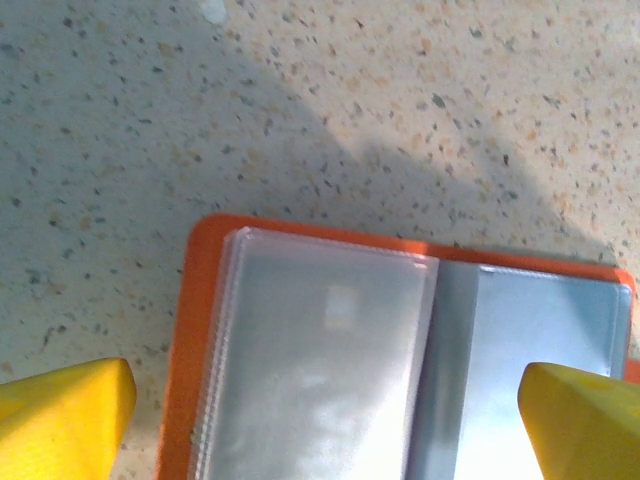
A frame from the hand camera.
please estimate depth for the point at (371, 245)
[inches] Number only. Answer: 4.0
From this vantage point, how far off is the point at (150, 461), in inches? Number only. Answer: 4.4
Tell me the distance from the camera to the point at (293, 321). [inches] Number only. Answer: 3.6
